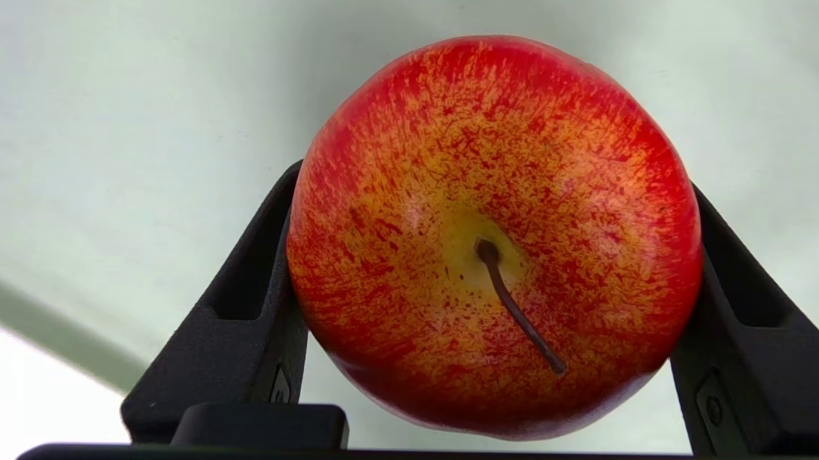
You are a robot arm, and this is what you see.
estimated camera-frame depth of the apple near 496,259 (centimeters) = 7.5
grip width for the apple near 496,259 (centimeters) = 6.5
